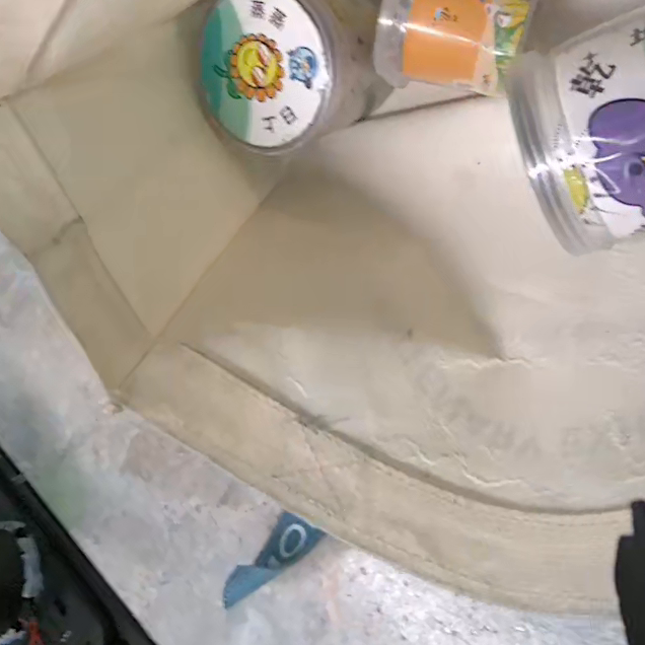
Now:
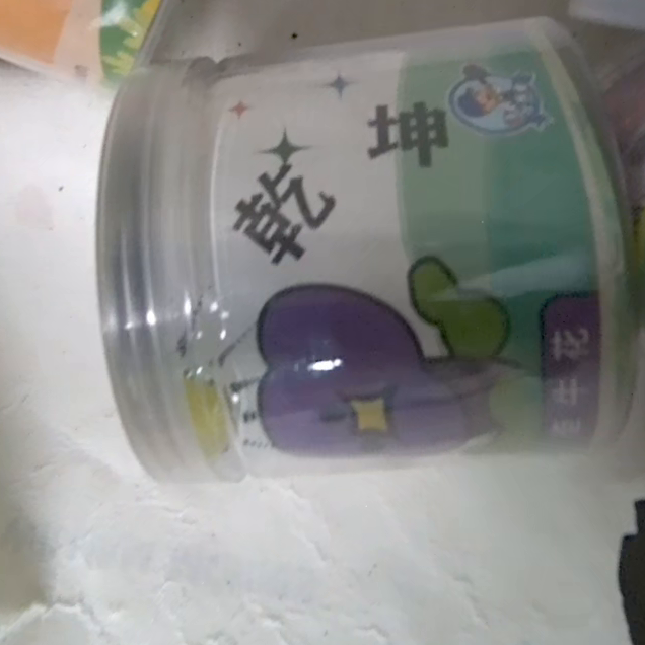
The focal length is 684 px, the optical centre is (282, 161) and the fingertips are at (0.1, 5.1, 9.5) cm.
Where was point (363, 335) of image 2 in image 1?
[640, 119]
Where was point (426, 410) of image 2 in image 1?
out of view
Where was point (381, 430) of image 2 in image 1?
out of view
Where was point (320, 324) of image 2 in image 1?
[618, 119]
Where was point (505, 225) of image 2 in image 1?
out of view
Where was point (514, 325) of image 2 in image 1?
out of view
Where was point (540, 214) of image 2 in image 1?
out of view
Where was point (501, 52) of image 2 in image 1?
out of view
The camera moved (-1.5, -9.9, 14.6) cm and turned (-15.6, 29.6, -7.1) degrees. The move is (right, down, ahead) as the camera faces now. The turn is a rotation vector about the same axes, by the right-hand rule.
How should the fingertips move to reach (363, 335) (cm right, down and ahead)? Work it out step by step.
Same point in image 1: (640, 119)
Lens distortion: small
Corrected for the turn = (640, 119) rotated by (15.6, -29.6, 7.1) degrees = (278, -41)
Disparity in y = -41 - 335 = -376 px
Pixels from centre = -41 - 161 = -202 px
Depth = (focal length × move down - pixels from centre × move ahead) / disparity = (684 × (-9.9) - (-202) × 14.6) / (-376) = (-6771.6 - (-2949.2)) / (-376) = -3822.4 / (-376) = 10.2 cm
Right of the camera ≈ 1.2 cm
Down from the camera ≈ 2.4 cm
Offset = (right, down, depth) - fingertips = (1.2, 2.4, 10.2) - (0.1, 5.1, 9.5) = (1.1, -2.7, 0.7) cm
Between the fingers? no
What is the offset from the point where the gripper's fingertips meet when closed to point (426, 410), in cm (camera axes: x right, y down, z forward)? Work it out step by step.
Same point in image 1: out of view, so can't triangulate
Depth by eye ≈ 11.2 cm
Right of the camera ≈ 2.4 cm
Down from the camera ≈ 3.8 cm
Offset = (right, down, depth) - fingertips = (2.4, 3.8, 11.2) - (0.1, 5.1, 9.5) = (2.3, -1.3, 1.7) cm
Between the fingers? no
